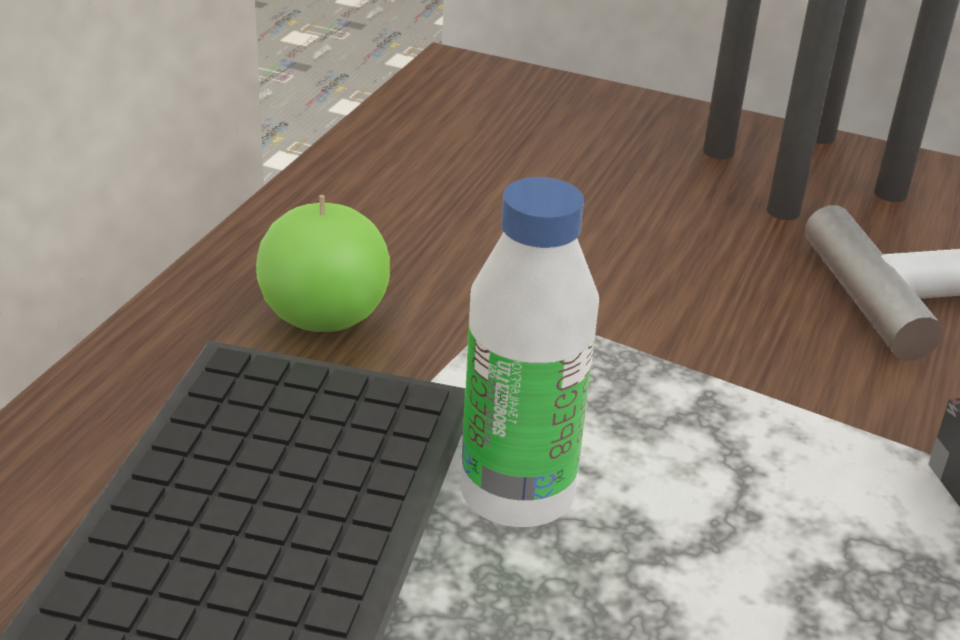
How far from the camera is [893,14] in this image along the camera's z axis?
0.869 metres

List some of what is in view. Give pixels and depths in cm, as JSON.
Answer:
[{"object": "bottle", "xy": [529, 359], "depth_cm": 50.4}]

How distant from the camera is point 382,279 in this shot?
644 mm

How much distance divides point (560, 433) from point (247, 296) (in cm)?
22.4

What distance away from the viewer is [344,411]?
584 mm

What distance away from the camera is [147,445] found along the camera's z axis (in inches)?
22.18

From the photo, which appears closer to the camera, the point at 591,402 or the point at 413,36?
the point at 591,402

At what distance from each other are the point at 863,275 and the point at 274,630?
14.56 inches

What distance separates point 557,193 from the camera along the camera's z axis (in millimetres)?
495

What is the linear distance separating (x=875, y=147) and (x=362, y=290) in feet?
1.306

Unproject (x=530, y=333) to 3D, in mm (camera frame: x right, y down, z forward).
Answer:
(19, 5, 497)

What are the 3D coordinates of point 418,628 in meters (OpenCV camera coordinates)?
(-0.023, 0.118, 0.506)

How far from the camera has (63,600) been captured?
0.486 meters

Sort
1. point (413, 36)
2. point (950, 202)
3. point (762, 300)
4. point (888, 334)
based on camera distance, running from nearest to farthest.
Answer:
point (888, 334), point (762, 300), point (950, 202), point (413, 36)

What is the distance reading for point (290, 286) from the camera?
626 mm

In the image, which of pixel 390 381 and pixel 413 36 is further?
pixel 413 36

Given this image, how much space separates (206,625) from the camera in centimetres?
48.0

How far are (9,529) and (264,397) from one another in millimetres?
119
